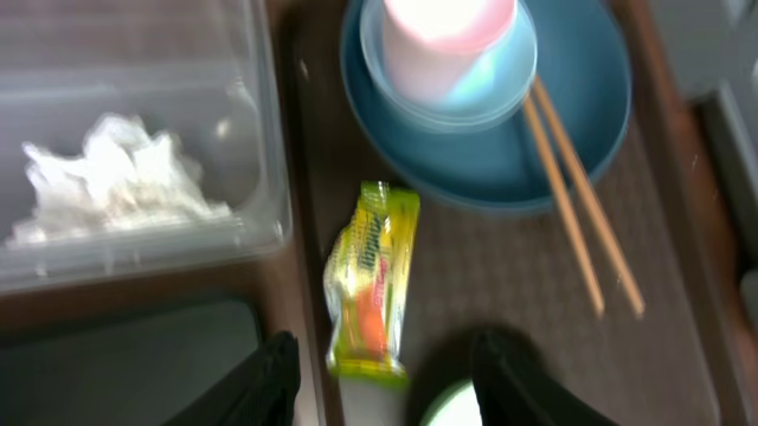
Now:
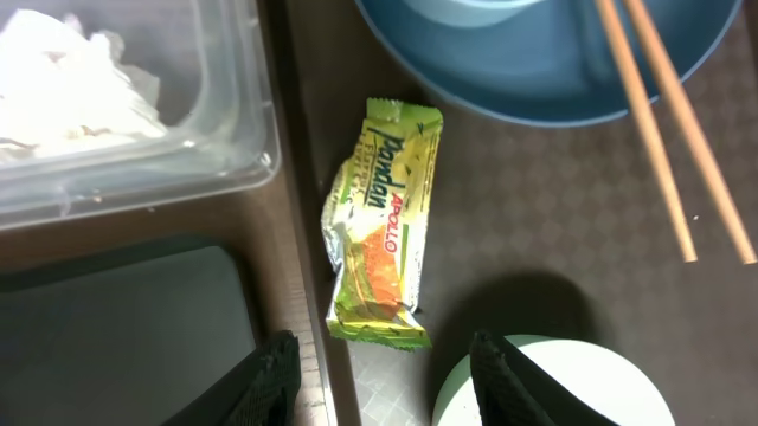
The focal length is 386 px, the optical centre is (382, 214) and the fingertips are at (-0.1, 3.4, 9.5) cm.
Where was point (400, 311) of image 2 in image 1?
[385, 356]
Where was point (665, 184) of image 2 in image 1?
[580, 252]
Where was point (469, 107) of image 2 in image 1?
[441, 192]
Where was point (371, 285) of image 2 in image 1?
[361, 334]
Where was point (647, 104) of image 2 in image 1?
[566, 195]
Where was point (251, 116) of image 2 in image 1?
[271, 196]
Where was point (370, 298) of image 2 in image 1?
[360, 345]
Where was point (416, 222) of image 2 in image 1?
[399, 282]
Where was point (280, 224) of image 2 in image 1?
[288, 284]
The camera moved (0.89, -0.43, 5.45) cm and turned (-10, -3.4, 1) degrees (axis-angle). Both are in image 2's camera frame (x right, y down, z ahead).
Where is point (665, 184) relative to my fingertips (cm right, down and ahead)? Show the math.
Match in image 1: (580, 252)
Lens distortion: small
Without the rotation = (580, 252) rotated by (10, 3.4, -1) degrees = (610, 181)
Shift in x = 610 - 665 = -55 px
Pixels from centre = 610 - 382 = 228 px
Depth = (focal length * move right - pixels from centre * move ahead) / shift = (386 * 0.89 - 228 * 5.45) / (-55) = (343.54 - 1242.6) / (-55) = -899.06 / (-55) = 16.3 cm
Right of the camera: about 12.1 cm
Down from the camera: about -1.3 cm
From the fingertips = (right, down, depth) - fingertips = (12.1, -1.3, 16.3) - (-0.1, 3.4, 9.5) = (12.2, -4.7, 6.8) cm
If I closed now, would that point be between the fingertips? no
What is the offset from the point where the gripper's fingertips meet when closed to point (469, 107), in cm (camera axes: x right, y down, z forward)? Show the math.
Match in image 1: (441, 192)
Lens distortion: small, but the shift is too small to rely on once the turn is undone
Depth: about 17.0 cm
Right of the camera = (x - centre x) * depth / focal length = (469 - 382) * 17.0 / 386 = 3.8 cm
Down from the camera = (y - centre y) * depth / focal length = (107 - 214) * 17.0 / 386 = -4.7 cm
From the fingertips = (right, down, depth) - fingertips = (3.8, -4.7, 17.0) - (-0.1, 3.4, 9.5) = (3.9, -8.1, 7.5) cm
If I closed now, would that point be between the fingertips? no
